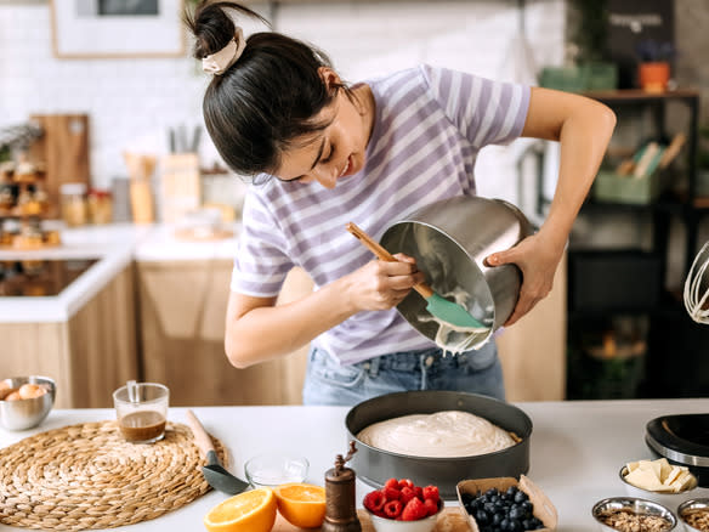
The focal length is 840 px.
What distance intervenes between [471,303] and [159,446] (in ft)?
2.04

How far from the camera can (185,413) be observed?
5.57ft

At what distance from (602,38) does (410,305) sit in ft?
8.40

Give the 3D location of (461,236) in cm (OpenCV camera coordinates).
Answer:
(17, -5, 131)

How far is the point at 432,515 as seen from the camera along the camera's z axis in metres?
1.14

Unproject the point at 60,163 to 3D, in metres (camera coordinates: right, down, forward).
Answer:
(-1.32, -0.46, 3.74)

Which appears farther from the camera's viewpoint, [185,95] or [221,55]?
[185,95]

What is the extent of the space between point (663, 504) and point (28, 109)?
10.8ft

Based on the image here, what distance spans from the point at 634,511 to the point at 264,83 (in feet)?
2.70

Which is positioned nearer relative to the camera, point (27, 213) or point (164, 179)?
point (27, 213)

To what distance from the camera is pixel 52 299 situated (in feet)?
7.91

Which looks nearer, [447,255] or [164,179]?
[447,255]

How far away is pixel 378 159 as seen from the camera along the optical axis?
1593mm

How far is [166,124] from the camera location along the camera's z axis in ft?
12.4

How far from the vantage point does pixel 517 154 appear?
366 centimetres

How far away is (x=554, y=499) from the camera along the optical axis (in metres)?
1.31

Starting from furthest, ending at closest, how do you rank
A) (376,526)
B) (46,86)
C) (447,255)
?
(46,86)
(447,255)
(376,526)

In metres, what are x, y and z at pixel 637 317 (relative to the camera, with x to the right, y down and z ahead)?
(1.33, 0.24, 3.98)

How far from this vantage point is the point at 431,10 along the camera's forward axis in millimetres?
3677

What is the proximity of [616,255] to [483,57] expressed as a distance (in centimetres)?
103

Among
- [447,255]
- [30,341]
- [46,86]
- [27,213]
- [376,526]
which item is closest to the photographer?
[376,526]

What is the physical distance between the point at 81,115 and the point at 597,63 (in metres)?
2.27

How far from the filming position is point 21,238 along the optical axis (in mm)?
3166
